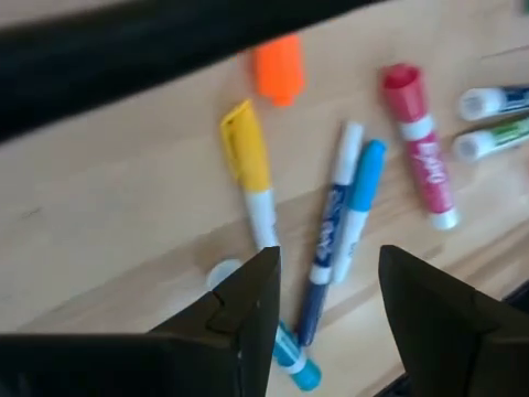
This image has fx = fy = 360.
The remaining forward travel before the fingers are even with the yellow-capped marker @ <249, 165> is forty-seven millimetres.
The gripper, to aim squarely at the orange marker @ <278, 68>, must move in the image up.
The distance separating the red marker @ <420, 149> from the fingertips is one hundred ten millimetres.
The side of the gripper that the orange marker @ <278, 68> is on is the left.
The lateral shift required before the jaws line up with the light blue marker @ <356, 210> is nineteen millimetres to the right.
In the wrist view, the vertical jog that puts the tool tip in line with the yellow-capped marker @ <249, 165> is nineteen millimetres up.
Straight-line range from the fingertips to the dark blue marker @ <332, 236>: eighty-two millimetres.
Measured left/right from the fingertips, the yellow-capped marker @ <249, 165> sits thirty-one millimetres to the left.
